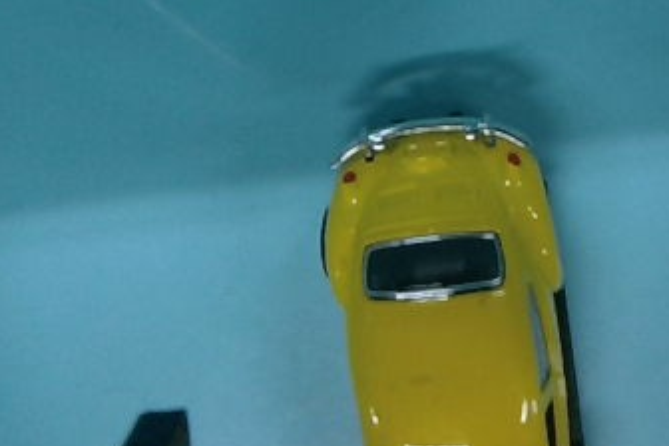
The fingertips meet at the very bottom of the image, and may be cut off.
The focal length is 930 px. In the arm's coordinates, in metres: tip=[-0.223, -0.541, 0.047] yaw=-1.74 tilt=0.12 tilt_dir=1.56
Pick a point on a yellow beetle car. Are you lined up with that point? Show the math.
Yellow beetle car: at (441, 243)
Spot straight below the gripper: (468, 403)
Offset right in the picture ~ -0.005 m
Offset up in the picture ~ 0.029 m
Picture right, in the arm's axes = (cos(yaw), sin(yaw)) = (cos(-1.74), sin(-1.74)) = (-0.168, -0.986)
Picture up, in the arm's axes = (-sin(yaw), cos(yaw)) = (0.986, -0.168)
Move = offset right * picture right + offset up * picture up = -0.005 * (-0.168, -0.986) + 0.029 * (0.986, -0.168) = (0.029, 0.000) m
New position = tip + move = (-0.223, -0.541) + (0.029, 0.000) = (-0.194, -0.541) m
Distance to move = sqrt(0.029**2 + 0.000**2) = 0.029 m
Lined up (within 0.02 m)? 0.029 >= 0.02, so no
